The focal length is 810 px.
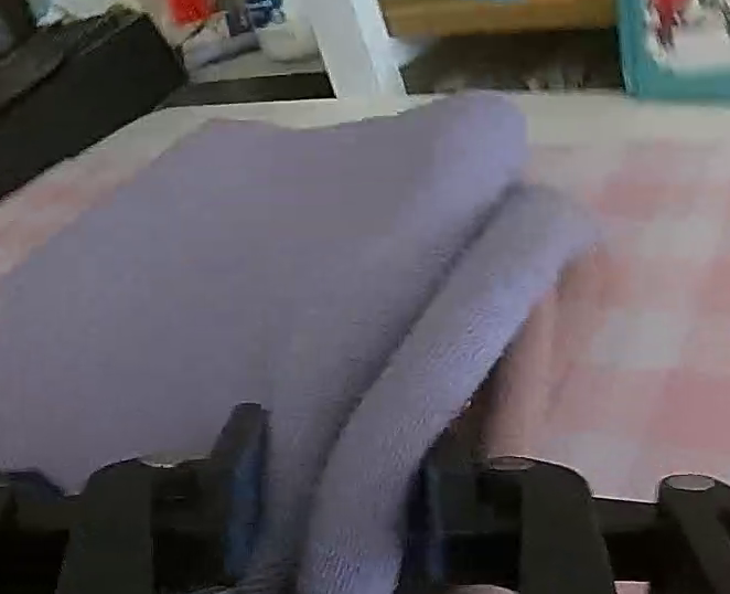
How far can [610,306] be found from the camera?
24.0 cm

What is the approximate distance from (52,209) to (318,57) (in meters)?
0.22

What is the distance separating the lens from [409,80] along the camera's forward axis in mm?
491

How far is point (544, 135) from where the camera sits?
0.36m

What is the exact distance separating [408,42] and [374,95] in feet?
0.14

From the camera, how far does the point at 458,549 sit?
0.306ft

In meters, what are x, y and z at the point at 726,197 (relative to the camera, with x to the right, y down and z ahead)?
(0.127, -0.033, 0.270)

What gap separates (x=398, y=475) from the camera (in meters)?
0.12

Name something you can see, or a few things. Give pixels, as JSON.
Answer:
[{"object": "garment", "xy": [197, 292]}]

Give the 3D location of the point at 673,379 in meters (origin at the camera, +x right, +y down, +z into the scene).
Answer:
(0.081, 0.022, 0.205)

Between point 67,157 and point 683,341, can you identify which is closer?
point 683,341

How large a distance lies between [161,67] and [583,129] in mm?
395

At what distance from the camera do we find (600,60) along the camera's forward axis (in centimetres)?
43.1

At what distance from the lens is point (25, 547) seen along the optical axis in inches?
3.20

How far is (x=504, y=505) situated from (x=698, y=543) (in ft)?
0.09

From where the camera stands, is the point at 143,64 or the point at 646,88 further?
the point at 143,64

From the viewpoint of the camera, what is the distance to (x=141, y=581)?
7.1cm
